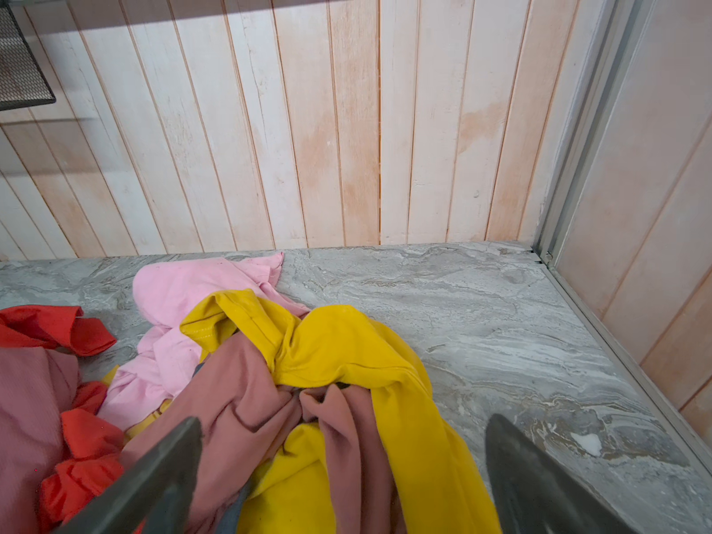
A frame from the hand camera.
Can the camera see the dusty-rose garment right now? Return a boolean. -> true
